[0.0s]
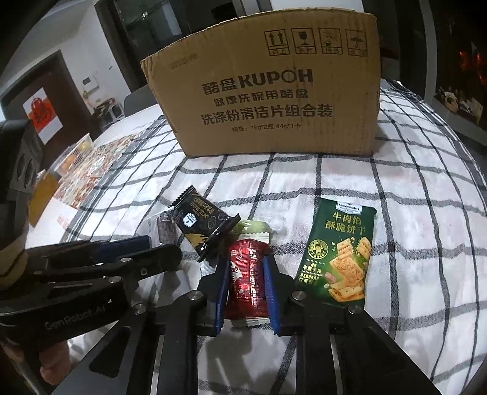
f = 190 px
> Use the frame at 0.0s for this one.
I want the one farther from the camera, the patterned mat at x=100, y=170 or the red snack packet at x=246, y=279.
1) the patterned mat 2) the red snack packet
1) the patterned mat
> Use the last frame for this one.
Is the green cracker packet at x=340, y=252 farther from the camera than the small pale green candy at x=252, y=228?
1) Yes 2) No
2) No
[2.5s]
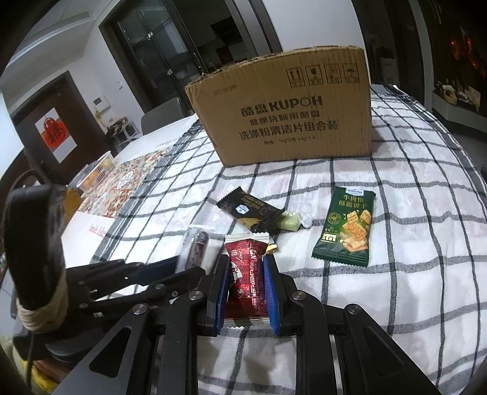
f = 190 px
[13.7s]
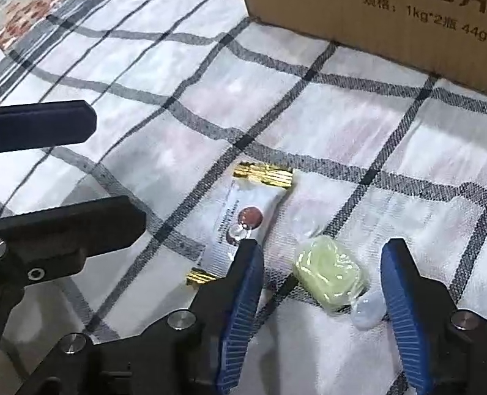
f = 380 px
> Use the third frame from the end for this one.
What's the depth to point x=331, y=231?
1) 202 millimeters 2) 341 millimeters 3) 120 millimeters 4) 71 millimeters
3) 120 millimeters
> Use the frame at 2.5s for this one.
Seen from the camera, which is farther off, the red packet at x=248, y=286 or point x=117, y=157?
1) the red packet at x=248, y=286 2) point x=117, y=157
2) point x=117, y=157
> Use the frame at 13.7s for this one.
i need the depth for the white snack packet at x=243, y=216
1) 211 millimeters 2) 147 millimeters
2) 147 millimeters
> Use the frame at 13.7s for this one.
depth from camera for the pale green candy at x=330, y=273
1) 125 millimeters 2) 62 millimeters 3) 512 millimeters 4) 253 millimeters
1) 125 millimeters
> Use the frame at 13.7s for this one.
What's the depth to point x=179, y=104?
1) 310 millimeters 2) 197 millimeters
2) 197 millimeters
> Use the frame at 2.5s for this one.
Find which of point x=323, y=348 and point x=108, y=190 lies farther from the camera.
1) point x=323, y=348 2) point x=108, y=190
2) point x=108, y=190
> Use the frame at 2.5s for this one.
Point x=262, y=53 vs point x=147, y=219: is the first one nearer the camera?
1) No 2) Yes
1) No
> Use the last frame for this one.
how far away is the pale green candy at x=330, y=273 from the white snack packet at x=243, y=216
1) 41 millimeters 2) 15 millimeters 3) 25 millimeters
1) 41 millimeters
